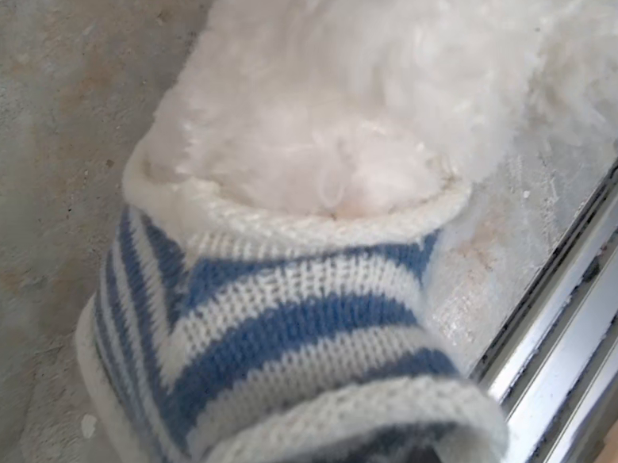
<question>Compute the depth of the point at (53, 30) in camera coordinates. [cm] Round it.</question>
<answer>29cm</answer>
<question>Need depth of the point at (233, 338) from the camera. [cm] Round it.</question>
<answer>10cm</answer>
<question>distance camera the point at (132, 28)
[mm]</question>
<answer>294mm</answer>
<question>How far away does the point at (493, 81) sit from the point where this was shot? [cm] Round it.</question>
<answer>11cm</answer>
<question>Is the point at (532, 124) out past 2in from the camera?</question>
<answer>yes</answer>
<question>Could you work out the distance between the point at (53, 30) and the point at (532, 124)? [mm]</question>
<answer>265mm</answer>
